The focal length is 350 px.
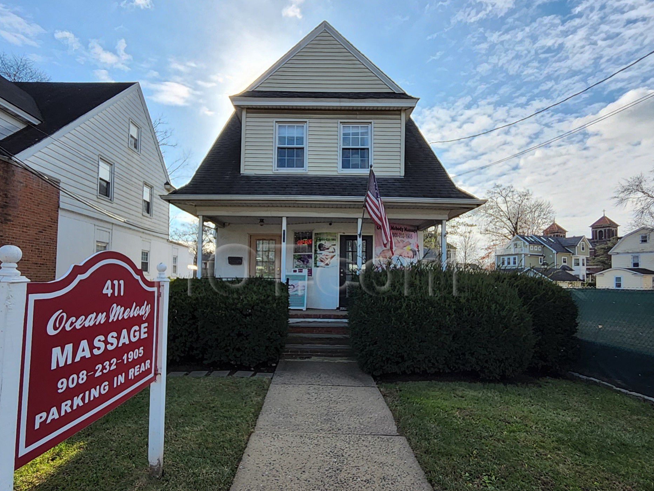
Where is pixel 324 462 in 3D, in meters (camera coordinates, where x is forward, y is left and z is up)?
(2.75, 0.03, -1.81)

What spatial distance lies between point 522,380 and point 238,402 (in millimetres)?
4319

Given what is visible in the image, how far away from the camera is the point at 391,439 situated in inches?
126

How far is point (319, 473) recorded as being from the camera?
8.46 ft

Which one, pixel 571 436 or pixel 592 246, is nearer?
pixel 571 436

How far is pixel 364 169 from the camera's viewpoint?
915 centimetres

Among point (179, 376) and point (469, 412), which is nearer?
point (469, 412)

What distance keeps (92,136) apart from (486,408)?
1332cm

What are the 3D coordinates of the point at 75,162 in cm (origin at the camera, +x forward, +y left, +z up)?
(1054, 777, 252)

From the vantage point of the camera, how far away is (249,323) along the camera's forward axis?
530 centimetres

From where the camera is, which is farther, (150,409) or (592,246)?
(592,246)

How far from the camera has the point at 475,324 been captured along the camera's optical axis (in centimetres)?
515

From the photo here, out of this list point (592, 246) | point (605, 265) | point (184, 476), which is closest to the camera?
point (184, 476)

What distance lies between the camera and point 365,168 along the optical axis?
30.0 feet

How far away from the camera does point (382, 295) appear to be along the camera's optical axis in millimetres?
5247

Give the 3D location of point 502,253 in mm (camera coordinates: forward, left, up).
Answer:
(43091, -20871, -1199)

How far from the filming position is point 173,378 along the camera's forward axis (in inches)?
186

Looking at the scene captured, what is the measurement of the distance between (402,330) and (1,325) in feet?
15.1

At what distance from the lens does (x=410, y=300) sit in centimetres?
517

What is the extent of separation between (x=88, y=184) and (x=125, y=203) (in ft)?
6.75

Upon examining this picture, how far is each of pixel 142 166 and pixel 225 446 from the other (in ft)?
47.3

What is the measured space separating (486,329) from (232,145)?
313 inches

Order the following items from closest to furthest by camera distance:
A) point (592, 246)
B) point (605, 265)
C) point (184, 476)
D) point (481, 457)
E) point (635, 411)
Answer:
point (184, 476) < point (481, 457) < point (635, 411) < point (605, 265) < point (592, 246)
